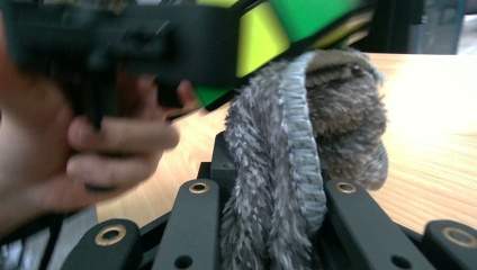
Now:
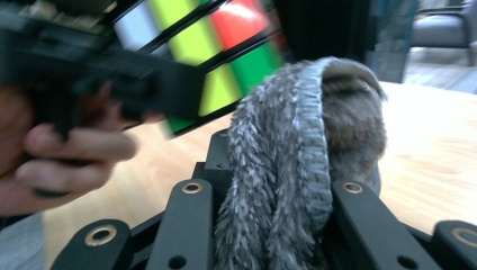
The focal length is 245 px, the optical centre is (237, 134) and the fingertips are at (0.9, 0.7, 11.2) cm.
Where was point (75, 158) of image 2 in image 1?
[118, 150]
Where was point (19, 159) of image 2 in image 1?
[66, 153]
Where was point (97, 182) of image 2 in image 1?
[143, 176]
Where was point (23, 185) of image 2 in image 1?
[75, 180]
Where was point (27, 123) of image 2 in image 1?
[67, 116]
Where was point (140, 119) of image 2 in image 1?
[179, 104]
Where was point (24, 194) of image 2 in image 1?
[77, 189]
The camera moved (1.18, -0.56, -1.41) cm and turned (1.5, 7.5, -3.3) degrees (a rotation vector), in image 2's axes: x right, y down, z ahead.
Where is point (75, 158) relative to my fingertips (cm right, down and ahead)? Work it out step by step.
Same point in image 1: (118, 150)
Lens distortion: small
Without the rotation = (118, 150) rotated by (-1.5, -7.5, 3.3) degrees = (74, 150)
Disparity in y = 150 − 158 = -8 px, too small to triangulate
Depth by eye ≈ 14.8 cm
Right of the camera = (x − centre x) × depth / focal length = (75 − 237) × 14.8 / 245 = -9.8 cm
Down from the camera = (y − centre y) × depth / focal length = (158 − 134) × 14.8 / 245 = 1.4 cm
From the fingertips = (right, down, depth) − fingertips = (-9.8, 1.4, 14.8) − (0.9, 0.7, 11.2) = (-10.7, 0.7, 3.6) cm
Is that point where the fingertips would close? no
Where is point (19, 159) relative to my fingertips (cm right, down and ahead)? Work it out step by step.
Same point in image 1: (66, 153)
Lens distortion: small
Without the rotation = (66, 153) rotated by (-1.5, -7.5, 3.3) degrees = (12, 150)
Disparity in y = 150 − 159 = -9 px, too small to triangulate
Depth by eye ≈ 13.6 cm
Right of the camera = (x − centre x) × depth / focal length = (19 − 237) × 13.6 / 245 = -12.1 cm
Down from the camera = (y − centre y) × depth / focal length = (159 − 134) × 13.6 / 245 = 1.4 cm
From the fingertips = (right, down, depth) − fingertips = (-12.1, 1.4, 13.6) − (0.9, 0.7, 11.2) = (-13.0, 0.7, 2.4) cm
Is that point where the fingertips would close? no
